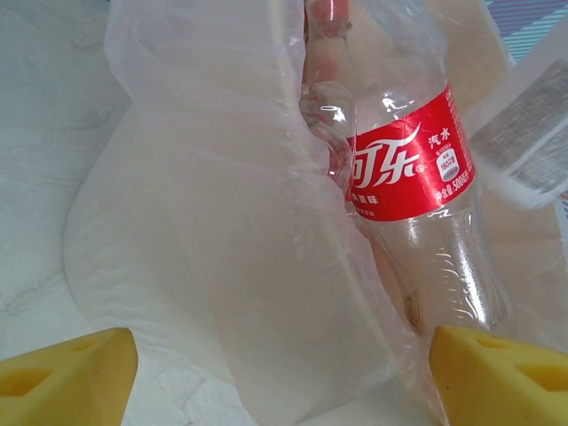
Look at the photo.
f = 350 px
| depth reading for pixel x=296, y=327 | 7.6 centimetres |
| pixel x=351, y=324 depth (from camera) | 6.9 centimetres |
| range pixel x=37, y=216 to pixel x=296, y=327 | 29.6 centimetres |
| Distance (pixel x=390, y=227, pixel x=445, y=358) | 8.5 centimetres |
